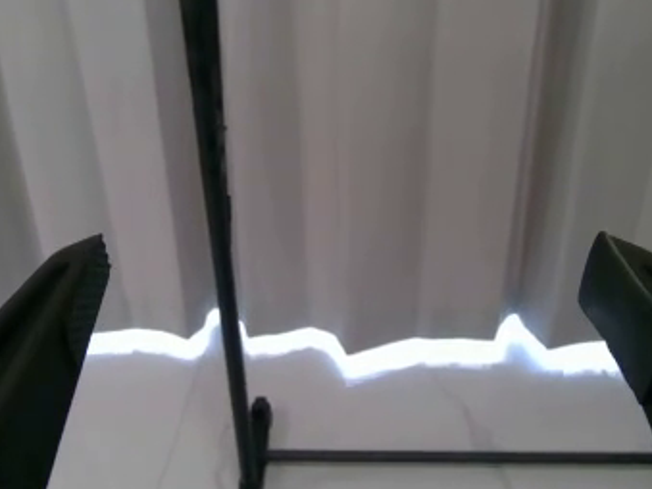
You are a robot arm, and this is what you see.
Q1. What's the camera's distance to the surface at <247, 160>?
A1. Depth: 44.6 inches.

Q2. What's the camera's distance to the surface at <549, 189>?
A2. Depth: 44.2 inches.

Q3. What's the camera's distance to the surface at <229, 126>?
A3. Depth: 43.5 inches.

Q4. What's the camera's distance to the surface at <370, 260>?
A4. Depth: 45.8 inches.

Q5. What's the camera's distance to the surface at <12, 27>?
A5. Depth: 40.4 inches.

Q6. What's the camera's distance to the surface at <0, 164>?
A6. Depth: 45.1 inches.

